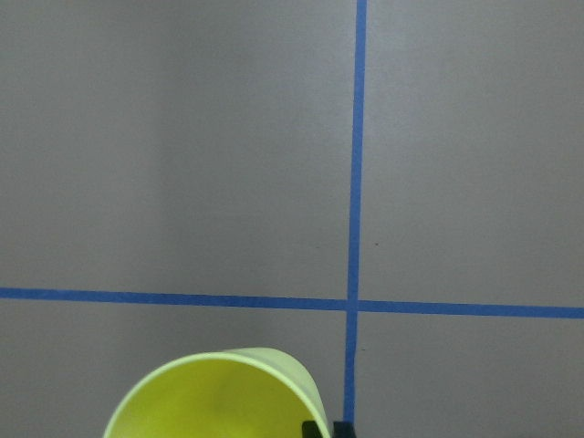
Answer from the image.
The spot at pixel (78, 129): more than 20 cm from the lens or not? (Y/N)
Y.
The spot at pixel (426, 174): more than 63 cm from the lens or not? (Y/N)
N.
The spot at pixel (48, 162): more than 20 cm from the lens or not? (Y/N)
Y.
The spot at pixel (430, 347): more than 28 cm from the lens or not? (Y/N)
Y.
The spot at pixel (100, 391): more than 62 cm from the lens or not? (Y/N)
N.
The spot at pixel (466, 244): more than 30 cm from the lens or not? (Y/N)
Y.
